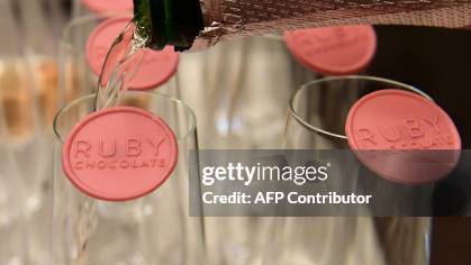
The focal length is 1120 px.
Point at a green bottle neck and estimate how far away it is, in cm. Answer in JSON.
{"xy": [165, 1], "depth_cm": 35.8}
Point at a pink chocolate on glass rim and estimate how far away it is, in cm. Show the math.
Position in the image: (119, 154)
Edges: (63, 162), (177, 146)
Size in pixels = √((177 - 63)² + (162 - 146)²) = 115 px
Physical size ≈ 3.6 cm
Distance from the camera = focal length · physical size / size in pixels = 1120 · 3.6 / 115 = 35.1 cm
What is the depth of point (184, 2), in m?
0.357
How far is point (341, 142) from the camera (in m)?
0.362
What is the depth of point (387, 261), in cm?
38.2
